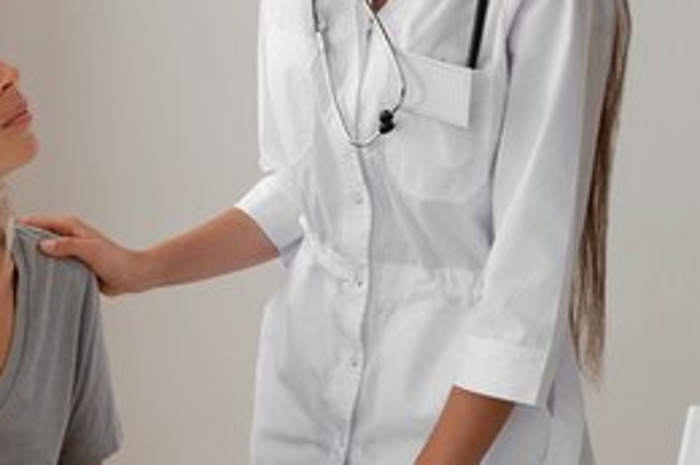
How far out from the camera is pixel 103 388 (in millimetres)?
2021

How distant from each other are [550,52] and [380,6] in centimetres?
23

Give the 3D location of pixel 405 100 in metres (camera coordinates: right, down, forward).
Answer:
(0.05, -0.13, 1.92)

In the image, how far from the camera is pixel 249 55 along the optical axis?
3.41m

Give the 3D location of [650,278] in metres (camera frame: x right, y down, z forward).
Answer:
(0.54, 0.08, 3.61)

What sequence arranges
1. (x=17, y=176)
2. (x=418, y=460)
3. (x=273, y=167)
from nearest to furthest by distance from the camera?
1. (x=418, y=460)
2. (x=273, y=167)
3. (x=17, y=176)

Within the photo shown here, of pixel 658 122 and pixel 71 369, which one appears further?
pixel 658 122

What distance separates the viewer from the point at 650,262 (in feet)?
11.8

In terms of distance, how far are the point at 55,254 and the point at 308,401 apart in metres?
0.31

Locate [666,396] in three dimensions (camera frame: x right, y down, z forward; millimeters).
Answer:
(572, 297, 3642)

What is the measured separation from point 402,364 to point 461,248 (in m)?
0.13

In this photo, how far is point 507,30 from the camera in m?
1.88

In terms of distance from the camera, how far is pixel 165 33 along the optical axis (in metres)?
3.38

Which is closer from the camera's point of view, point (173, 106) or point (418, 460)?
point (418, 460)

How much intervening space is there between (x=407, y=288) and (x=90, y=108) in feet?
4.95

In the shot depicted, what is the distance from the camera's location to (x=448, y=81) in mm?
1892

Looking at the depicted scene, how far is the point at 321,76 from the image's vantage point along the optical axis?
2012 millimetres

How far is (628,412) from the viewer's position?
11.9 feet

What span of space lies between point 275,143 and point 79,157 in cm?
129

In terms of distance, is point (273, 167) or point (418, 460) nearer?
point (418, 460)

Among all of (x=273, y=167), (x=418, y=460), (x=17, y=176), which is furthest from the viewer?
(x=17, y=176)

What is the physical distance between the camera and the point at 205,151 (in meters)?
3.42

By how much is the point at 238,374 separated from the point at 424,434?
1523 millimetres
